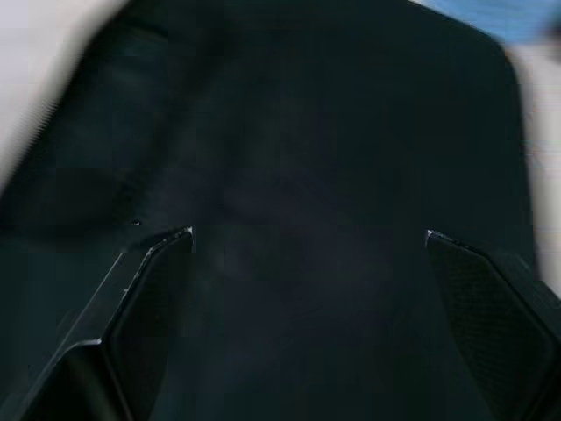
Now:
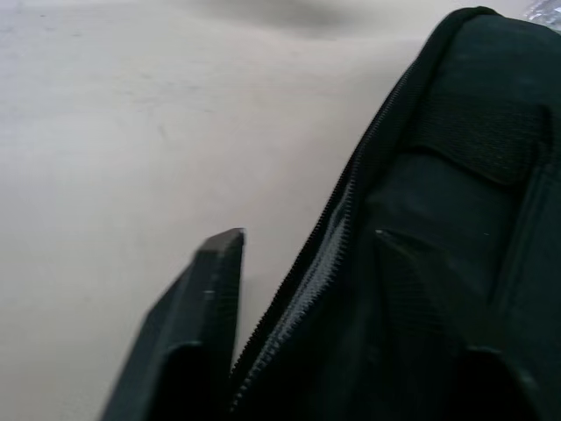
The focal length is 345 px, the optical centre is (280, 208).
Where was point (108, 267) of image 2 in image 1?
out of view
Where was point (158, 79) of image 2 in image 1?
out of view
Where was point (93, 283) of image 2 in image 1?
out of view
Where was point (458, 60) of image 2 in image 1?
out of view
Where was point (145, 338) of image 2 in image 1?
on the gripper
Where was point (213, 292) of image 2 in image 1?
on the gripper
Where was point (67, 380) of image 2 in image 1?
out of view
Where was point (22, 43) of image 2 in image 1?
out of view
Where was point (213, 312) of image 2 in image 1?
on the gripper
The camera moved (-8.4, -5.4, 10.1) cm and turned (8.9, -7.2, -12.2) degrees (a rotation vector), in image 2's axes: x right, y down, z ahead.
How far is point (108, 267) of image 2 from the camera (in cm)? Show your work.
Match in image 1: out of view, so can't triangulate
Estimated depth ≈ 10.7 cm
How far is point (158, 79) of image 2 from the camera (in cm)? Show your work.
Match in image 1: out of view, so can't triangulate
Estimated depth ≈ 16.9 cm
